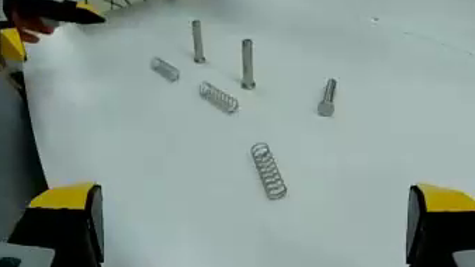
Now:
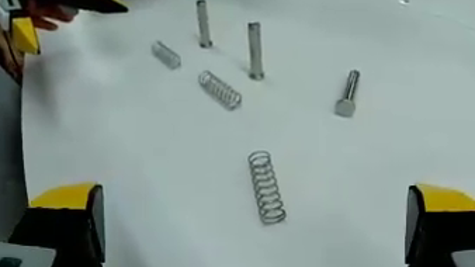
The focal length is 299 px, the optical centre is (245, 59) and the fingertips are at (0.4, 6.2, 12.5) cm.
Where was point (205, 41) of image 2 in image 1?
[199, 57]
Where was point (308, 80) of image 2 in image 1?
[293, 89]
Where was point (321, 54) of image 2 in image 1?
[301, 67]
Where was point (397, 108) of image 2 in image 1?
[372, 112]
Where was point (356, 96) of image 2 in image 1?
[334, 99]
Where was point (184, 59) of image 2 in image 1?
[182, 73]
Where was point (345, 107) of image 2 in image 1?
[325, 108]
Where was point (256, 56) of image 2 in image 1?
[248, 69]
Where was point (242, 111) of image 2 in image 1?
[239, 115]
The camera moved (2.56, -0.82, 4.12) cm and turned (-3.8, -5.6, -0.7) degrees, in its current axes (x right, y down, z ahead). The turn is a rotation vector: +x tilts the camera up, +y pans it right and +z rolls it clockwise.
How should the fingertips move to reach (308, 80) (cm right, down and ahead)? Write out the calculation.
In image 1: (293, 89)
Lens distortion: small
Corrected for the turn = (293, 89) rotated by (3.8, 5.6, 0.7) degrees = (323, 70)
Disparity in x = 323 − 308 = 15 px
Pixels from centre = 323 − 245 = 78 px
Depth = (focal length × move right − pixels from centre × move ahead) ÷ disparity = (299 × 2.56 − 78 × 4.12) ÷ 15 = (765.44 − 321.36) ÷ 15 = 444.08 ÷ 15 = 29.6 cm
Right of the camera = (x − centre x) × depth ÷ focal length = (308 − 245) × 29.6 ÷ 299 = 6.2 cm
Down from the camera = (y − centre y) × depth ÷ focal length = (80 − 59) × 29.6 ÷ 299 = 2.1 cm
From the fingertips = (right, down, depth) − fingertips = (6.2, 2.1, 29.6) − (0.4, 6.2, 12.5) = (5.8, -4.1, 17.1) cm
Would the fingertips close on that exact spot? no
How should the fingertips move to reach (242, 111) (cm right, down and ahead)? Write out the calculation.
In image 1: (239, 115)
Lens distortion: small
Corrected for the turn = (239, 115) rotated by (3.8, 5.6, 0.7) degrees = (268, 95)
Disparity in x = 268 − 242 = 26 px
Pixels from centre = 268 − 245 = 23 px
Depth = (focal length × move right − pixels from centre × move ahead) ÷ disparity = (299 × 2.56 − 23 × 4.12) ÷ 26 = (765.44 − 94.76) ÷ 26 = 670.68 ÷ 26 = 25.8 cm
Right of the camera = (x − centre x) × depth ÷ focal length = (242 − 245) × 25.8 ÷ 299 = -0.3 cm
Down from the camera = (y − centre y) × depth ÷ focal length = (111 − 59) × 25.8 ÷ 299 = 4.5 cm
From the fingertips = (right, down, depth) − fingertips = (-0.3, 4.5, 25.8) − (0.4, 6.2, 12.5) = (-0.7, -1.7, 13.3) cm
Would the fingertips close on that exact spot? no
